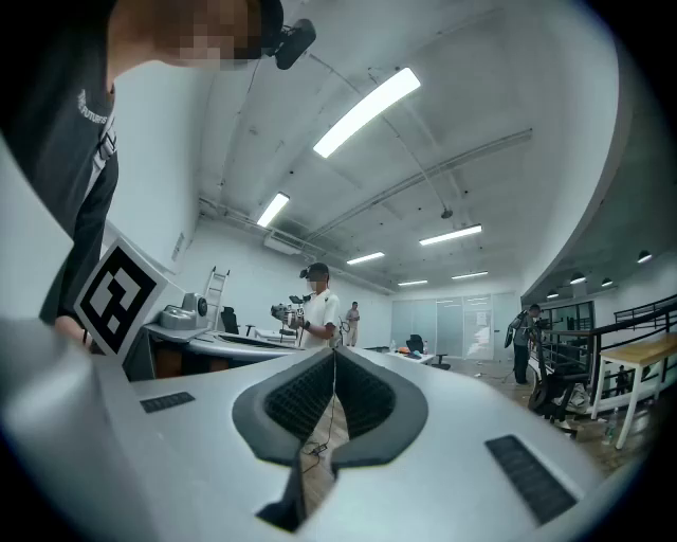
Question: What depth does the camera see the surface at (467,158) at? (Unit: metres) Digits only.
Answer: 1.70

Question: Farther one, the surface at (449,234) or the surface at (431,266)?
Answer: surface at (431,266)

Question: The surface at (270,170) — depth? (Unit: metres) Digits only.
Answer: 2.41

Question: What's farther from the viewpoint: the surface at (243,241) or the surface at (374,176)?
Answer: surface at (243,241)

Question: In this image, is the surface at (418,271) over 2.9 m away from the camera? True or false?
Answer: True

